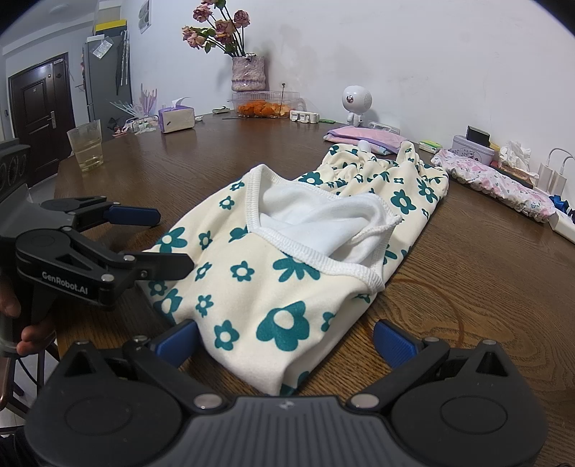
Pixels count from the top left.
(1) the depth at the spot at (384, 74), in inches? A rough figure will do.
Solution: About 22 inches
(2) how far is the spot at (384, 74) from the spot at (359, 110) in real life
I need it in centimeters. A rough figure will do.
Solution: About 14 centimeters
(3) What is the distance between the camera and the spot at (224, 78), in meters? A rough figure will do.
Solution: About 1.04 meters
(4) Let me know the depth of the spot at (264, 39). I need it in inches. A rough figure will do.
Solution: About 30 inches
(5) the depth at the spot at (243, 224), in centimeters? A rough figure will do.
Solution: About 19 centimeters
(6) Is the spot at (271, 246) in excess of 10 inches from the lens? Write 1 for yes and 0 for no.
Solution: 0
